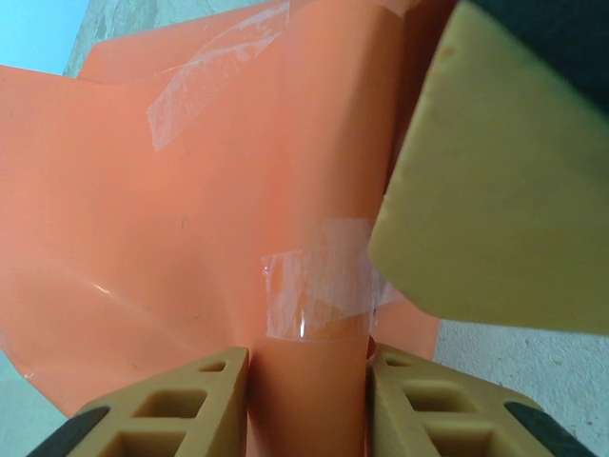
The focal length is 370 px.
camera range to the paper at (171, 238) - 0.113 m.
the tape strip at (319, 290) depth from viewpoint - 0.070 m.
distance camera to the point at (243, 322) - 0.092 m.
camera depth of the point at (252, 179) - 0.098 m.
